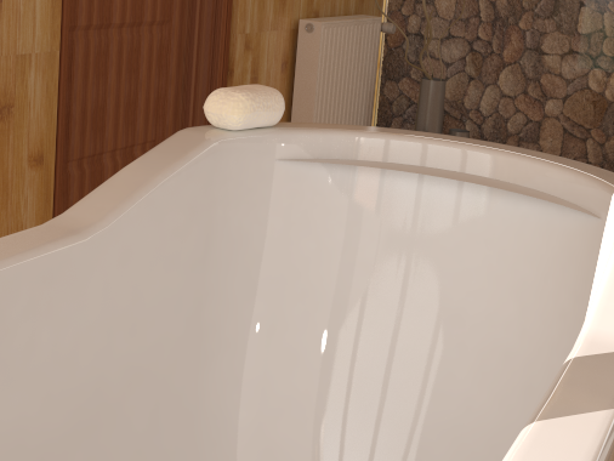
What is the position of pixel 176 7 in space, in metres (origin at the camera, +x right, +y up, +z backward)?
(-0.47, 0.80, -3.84)

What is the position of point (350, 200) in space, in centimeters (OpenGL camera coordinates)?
(8, 6, -203)

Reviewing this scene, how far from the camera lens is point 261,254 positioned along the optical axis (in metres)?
1.99

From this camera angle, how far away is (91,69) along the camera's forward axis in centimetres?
347

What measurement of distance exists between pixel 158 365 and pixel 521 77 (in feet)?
11.8

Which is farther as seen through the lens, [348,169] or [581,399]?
[348,169]

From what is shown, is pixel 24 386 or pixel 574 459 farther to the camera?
pixel 24 386

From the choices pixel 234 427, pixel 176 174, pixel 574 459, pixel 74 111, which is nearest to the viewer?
pixel 574 459

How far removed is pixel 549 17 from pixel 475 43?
380mm

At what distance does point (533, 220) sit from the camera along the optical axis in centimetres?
190

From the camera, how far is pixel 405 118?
532cm

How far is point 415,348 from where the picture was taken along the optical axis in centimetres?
202

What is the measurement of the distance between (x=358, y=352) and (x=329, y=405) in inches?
4.4

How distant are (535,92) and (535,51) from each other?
7.7 inches

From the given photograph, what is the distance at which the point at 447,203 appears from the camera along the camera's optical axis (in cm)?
200

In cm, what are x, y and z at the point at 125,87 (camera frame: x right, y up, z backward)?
(-61, 48, -366)

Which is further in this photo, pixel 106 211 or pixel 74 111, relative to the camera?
pixel 74 111

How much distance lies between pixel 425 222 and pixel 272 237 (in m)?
0.29

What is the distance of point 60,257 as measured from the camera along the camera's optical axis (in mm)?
1527

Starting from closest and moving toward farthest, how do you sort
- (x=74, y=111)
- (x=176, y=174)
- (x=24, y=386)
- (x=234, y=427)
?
(x=24, y=386), (x=176, y=174), (x=234, y=427), (x=74, y=111)

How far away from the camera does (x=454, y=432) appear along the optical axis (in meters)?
1.96

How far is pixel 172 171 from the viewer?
176 centimetres

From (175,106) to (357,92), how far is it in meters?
1.12
